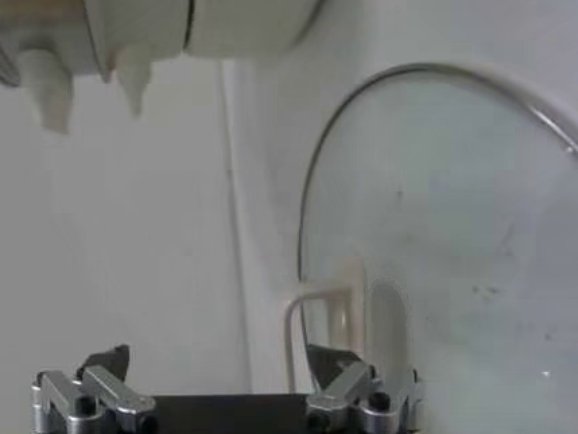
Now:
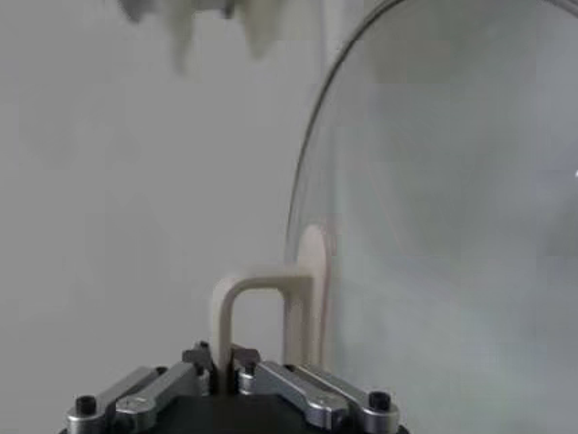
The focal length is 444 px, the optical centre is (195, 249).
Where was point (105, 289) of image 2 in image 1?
[21, 321]
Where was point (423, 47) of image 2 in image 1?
[285, 106]
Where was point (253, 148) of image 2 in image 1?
[161, 181]
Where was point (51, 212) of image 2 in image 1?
out of view
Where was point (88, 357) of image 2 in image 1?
[6, 390]
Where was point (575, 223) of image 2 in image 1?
[379, 276]
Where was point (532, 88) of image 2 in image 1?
[349, 159]
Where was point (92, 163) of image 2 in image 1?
[2, 199]
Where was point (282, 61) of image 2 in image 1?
[184, 99]
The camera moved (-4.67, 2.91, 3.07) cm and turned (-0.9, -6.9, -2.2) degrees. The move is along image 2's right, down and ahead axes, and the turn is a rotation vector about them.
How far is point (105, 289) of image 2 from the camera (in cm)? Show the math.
In image 1: (21, 321)
Lens distortion: small
Without the rotation = (21, 321) rotated by (0.9, 6.9, 2.2) degrees = (78, 306)
Parallax in x = 78 - 105 = -27 px
Pixels from centre = 78 - 195 = -117 px
Depth = (focal length × move right - pixels from centre × move ahead) / parallax = (444 × (-4.67) - (-117) × 3.07) / (-27) = (-2073.48 - (-359.19)) / (-27) = -1714.29 / (-27) = 63.5 cm
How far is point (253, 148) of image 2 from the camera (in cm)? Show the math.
In image 1: (161, 181)
Lens distortion: small
Without the rotation = (161, 181) rotated by (0.9, 6.9, 2.2) degrees = (217, 174)
Parallax in x = 217 - 253 = -36 px
Pixels from centre = 217 - 195 = 22 px
Depth = (focal length × move right - pixels from centre × move ahead) / parallax = (444 × (-4.67) - 22 × 3.07) / (-36) = (-2073.48 - 67.54) / (-36) = -2141.02 / (-36) = 59.5 cm
